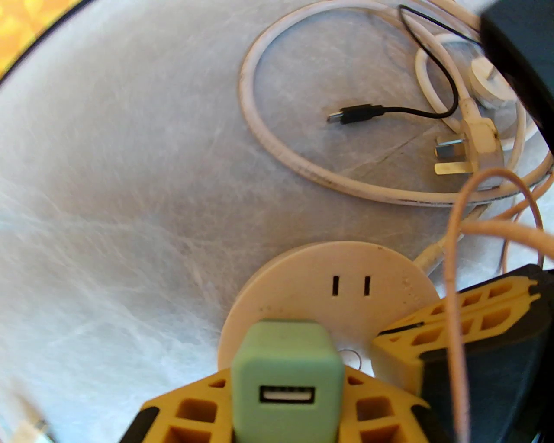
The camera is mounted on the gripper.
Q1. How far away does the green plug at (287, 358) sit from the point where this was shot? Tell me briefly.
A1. The range from the camera to the green plug at (287, 358) is 5.8cm.

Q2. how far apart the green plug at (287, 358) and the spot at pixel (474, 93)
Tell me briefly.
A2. The straight-line distance between the green plug at (287, 358) and the spot at pixel (474, 93) is 17.3cm.

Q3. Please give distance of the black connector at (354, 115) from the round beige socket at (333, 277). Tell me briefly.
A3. The black connector at (354, 115) and the round beige socket at (333, 277) are 7.8cm apart.

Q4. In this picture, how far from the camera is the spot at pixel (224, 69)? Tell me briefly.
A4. Along the camera's viewing axis, the spot at pixel (224, 69) is 13.8cm out.

